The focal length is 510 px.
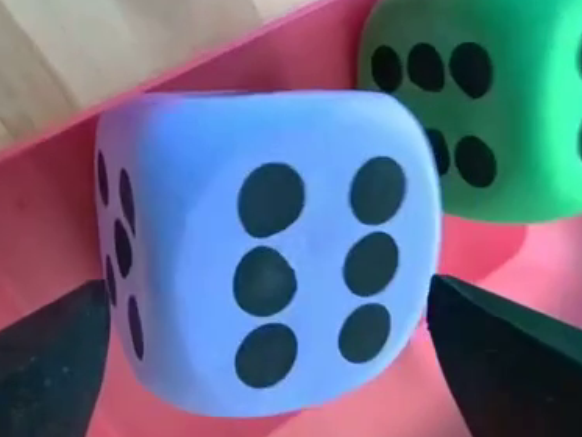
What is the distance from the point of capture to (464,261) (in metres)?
0.273

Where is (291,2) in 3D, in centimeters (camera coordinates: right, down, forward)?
(0.0, -8.1, 19.2)

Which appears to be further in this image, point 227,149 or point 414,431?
point 414,431

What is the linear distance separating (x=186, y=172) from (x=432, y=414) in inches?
9.62

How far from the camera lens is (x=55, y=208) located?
16.3cm

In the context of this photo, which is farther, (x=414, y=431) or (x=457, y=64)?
(x=414, y=431)

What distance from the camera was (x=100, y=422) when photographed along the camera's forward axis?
192 mm

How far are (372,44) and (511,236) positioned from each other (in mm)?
146

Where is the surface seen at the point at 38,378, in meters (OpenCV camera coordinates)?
(-0.036, 0.023, 0.069)

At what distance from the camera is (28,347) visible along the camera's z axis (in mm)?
70

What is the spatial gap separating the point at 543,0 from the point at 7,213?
0.550 feet

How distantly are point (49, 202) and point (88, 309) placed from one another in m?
0.090

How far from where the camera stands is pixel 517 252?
0.292 metres

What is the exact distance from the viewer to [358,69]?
0.205 metres

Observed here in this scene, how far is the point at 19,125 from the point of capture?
154mm

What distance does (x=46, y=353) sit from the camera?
0.233 feet

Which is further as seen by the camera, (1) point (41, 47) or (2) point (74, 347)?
(1) point (41, 47)
